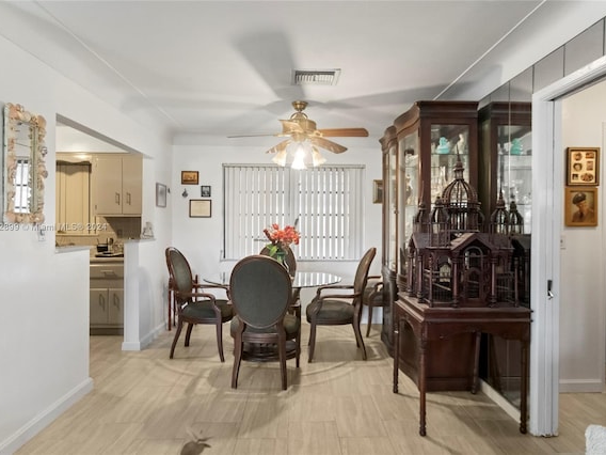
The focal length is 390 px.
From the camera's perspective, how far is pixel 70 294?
2819 millimetres

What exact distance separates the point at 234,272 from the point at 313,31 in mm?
1746

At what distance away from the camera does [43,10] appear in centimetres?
214

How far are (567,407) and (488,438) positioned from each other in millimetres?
879

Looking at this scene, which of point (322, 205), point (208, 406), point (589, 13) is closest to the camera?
point (589, 13)

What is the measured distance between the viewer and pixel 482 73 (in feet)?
9.55

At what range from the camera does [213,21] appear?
2245 mm

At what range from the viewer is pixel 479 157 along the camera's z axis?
3.00 m

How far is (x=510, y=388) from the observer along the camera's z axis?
263 centimetres

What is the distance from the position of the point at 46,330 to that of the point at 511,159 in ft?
10.8

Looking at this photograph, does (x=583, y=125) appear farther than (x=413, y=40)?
Yes

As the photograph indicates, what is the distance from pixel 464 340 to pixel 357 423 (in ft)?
3.55

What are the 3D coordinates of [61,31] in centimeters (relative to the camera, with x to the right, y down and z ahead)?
(-145, -118, 236)

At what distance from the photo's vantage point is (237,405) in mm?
2796

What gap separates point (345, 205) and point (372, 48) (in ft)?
9.57

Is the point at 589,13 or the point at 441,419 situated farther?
the point at 441,419

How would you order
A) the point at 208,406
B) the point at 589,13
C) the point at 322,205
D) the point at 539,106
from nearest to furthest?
1. the point at 589,13
2. the point at 539,106
3. the point at 208,406
4. the point at 322,205

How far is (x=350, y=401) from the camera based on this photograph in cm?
285

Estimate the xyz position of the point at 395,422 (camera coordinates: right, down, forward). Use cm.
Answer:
(61, 128, 254)

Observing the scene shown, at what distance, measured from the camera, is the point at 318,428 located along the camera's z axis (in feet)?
8.11

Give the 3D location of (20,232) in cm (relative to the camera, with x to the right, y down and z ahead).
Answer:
(-166, 3, 231)

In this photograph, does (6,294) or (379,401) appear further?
(379,401)

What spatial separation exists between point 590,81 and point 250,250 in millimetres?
4200
